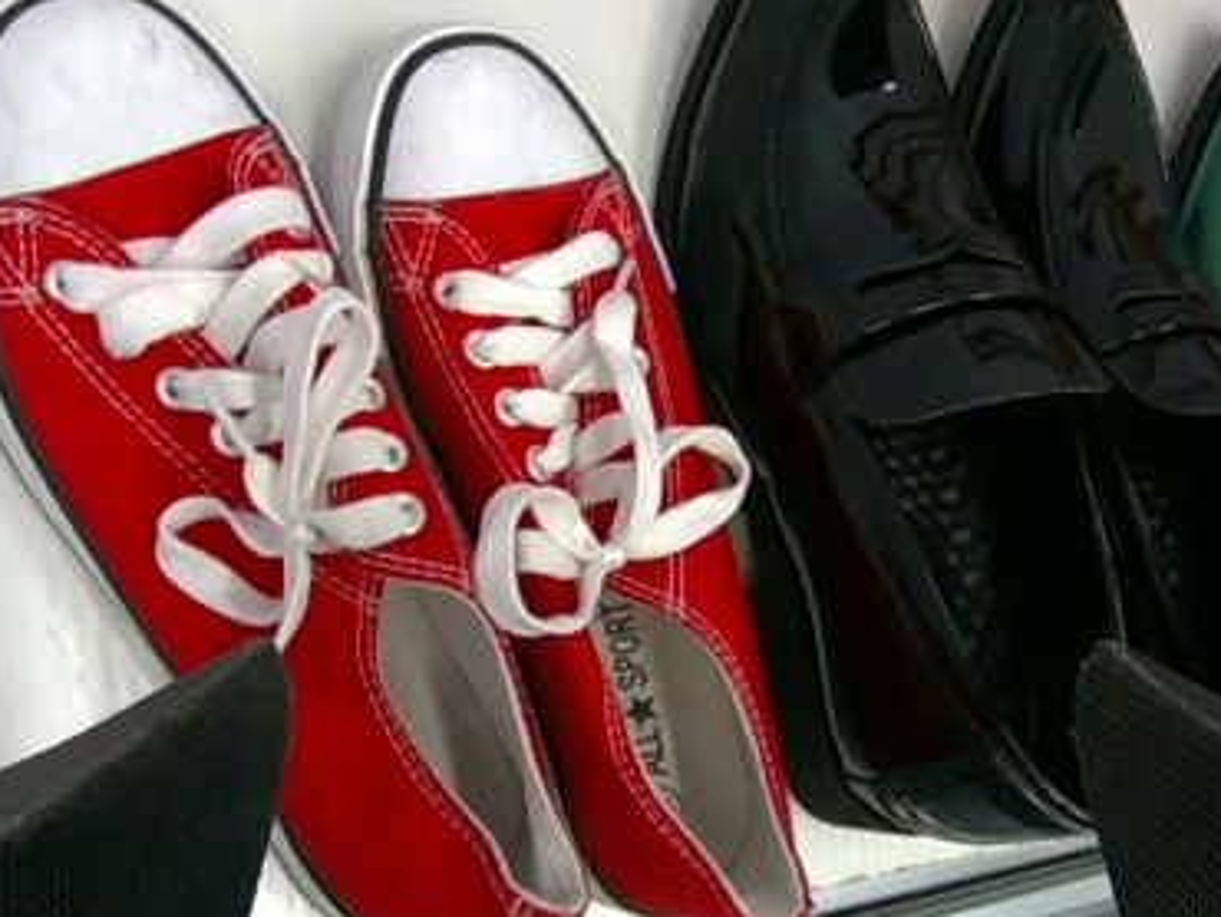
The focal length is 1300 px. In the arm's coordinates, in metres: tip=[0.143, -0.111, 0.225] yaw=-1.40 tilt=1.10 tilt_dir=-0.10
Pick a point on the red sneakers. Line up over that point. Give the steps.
Red sneakers: pixel (308, 493)
Spot straight below the gripper: (340, 715)
Offset right in the picture ≈ -0.014 m
Offset up in the picture ≈ 0.046 m
Picture right, in the arm's axes = (cos(yaw), sin(yaw)) = (cos(-1.40), sin(-1.40)) = (0.170, -0.985)
Picture up, in the arm's axes = (-sin(yaw), cos(yaw)) = (0.985, 0.170)
Move = offset right × picture right + offset up × picture up = -0.014 × (0.170, -0.985) + 0.046 × (0.985, 0.170) = (0.043, 0.022) m
New position = tip + move = (0.143, -0.111) + (0.043, 0.022) = (0.186, -0.089) m
Length of the move = √(0.043² + 0.022²) = 0.048 m
Already lined up (within 0.02 m)? 0.048 ≥ 0.02, so no
